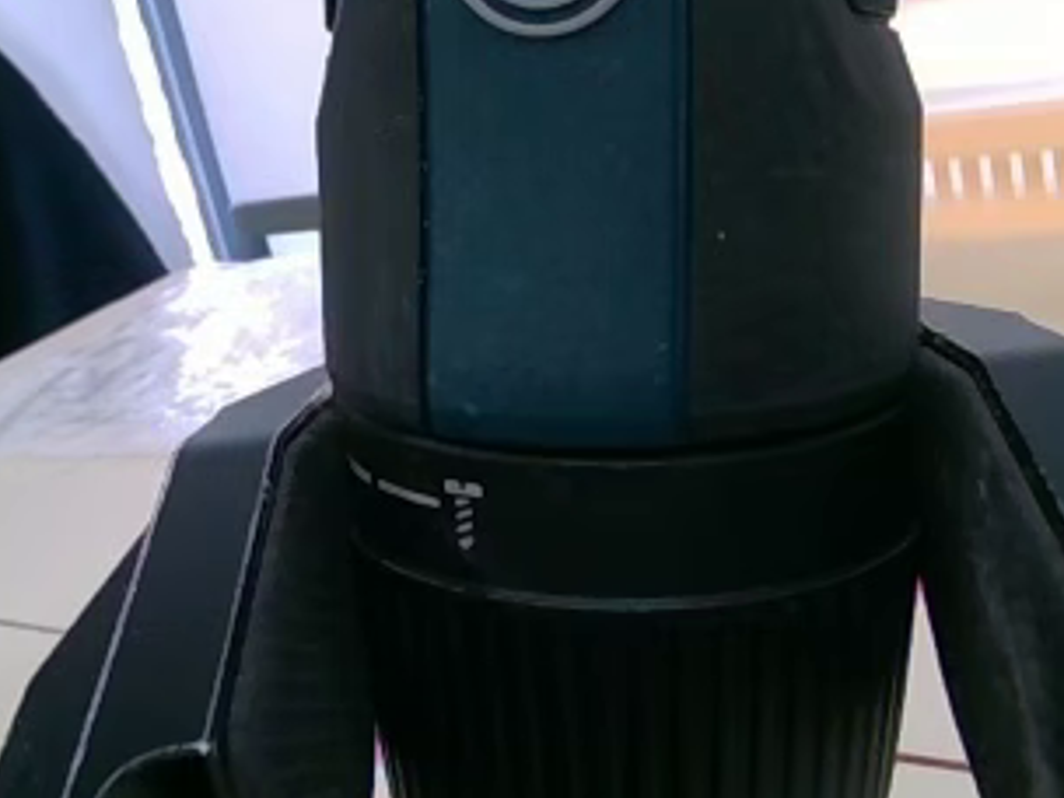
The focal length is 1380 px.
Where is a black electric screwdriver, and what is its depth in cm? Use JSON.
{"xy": [621, 134], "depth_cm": 7.5}
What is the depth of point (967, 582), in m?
0.078
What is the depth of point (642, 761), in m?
0.082
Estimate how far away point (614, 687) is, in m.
0.080
